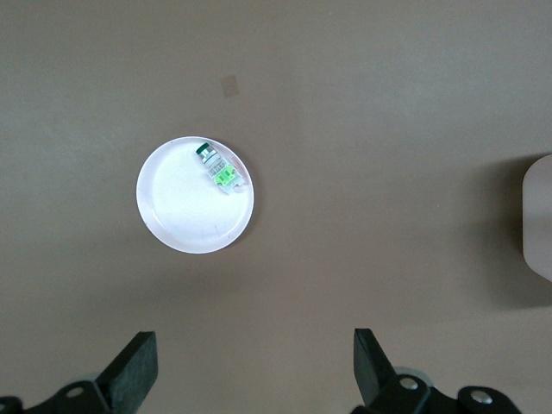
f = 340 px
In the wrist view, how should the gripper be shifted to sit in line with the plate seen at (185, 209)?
Left by 5.6 inches, then up by 1.2 inches.
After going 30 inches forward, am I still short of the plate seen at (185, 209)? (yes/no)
No.
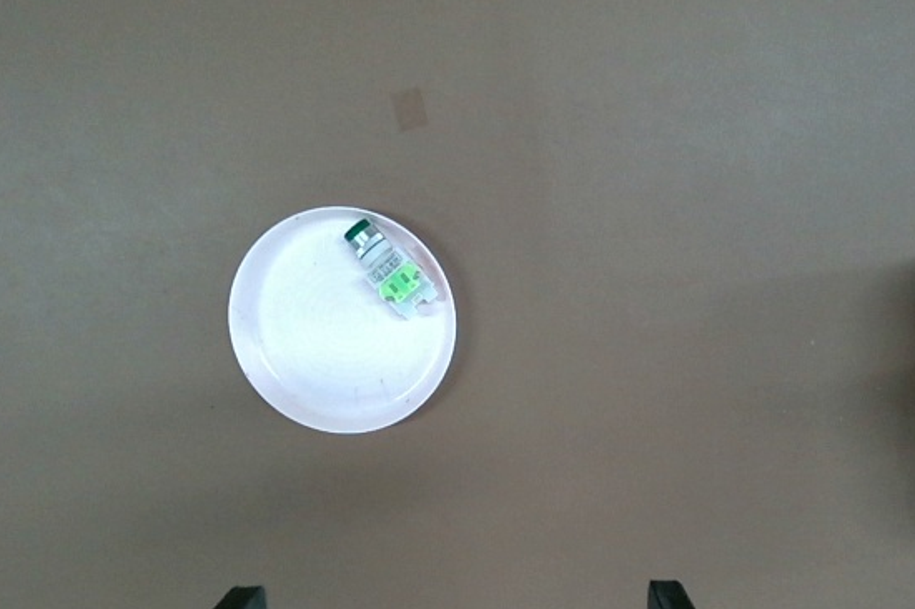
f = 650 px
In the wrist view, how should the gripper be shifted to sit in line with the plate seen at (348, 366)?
Left by 4.7 inches, then up by 0.7 inches.
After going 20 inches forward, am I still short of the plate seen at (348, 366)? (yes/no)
No.
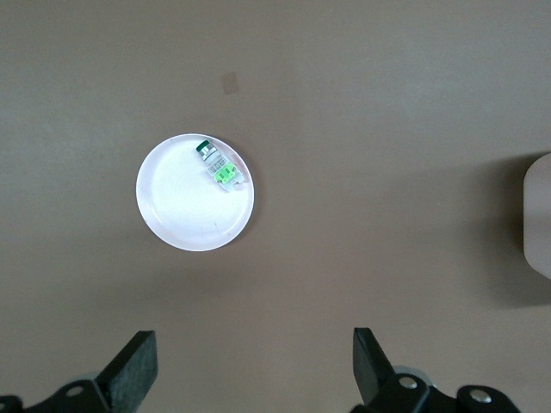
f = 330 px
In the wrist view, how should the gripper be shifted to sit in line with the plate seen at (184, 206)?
Left by 5.6 inches, then up by 1.4 inches.
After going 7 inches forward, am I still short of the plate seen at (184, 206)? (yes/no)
Yes.
